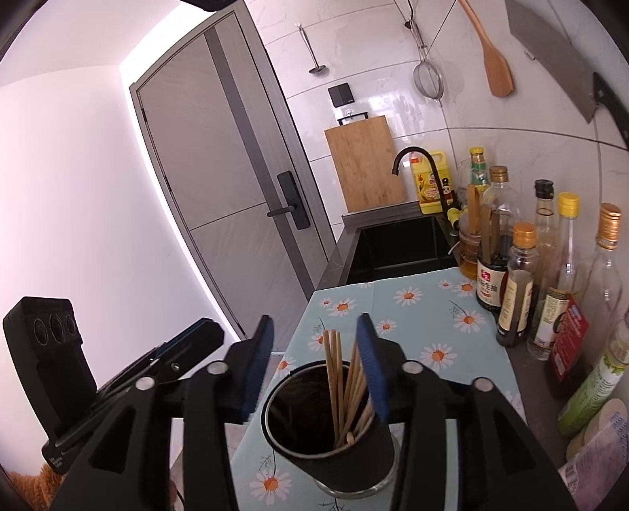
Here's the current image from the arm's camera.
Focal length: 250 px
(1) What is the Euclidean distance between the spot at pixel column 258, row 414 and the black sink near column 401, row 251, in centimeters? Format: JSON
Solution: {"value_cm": 82.1}
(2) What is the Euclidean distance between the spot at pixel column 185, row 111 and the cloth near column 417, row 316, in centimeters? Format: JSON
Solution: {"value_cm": 138.9}
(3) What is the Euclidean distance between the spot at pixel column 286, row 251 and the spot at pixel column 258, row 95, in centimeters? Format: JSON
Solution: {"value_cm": 78.2}
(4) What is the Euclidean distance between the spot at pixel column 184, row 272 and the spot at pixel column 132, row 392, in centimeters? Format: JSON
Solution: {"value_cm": 158.7}
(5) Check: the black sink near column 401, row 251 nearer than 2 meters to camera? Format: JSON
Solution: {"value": true}
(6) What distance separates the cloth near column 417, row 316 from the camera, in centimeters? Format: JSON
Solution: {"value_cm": 45.2}
